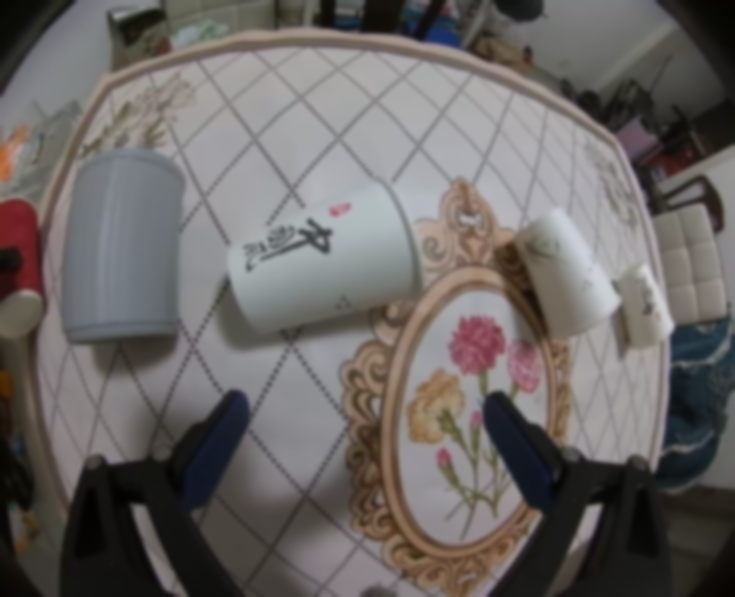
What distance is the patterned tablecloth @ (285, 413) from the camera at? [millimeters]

The patterned tablecloth @ (285, 413) sits about 168 millimetres away.

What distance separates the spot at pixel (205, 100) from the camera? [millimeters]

It's roughly 177 millimetres from the lens.

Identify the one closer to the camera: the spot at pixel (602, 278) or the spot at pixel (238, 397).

It looks like the spot at pixel (238, 397) is nearer.

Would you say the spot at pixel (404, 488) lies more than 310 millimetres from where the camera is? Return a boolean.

false

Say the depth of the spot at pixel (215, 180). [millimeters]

About 174 millimetres.

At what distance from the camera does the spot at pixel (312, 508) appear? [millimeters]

It's about 163 millimetres away.

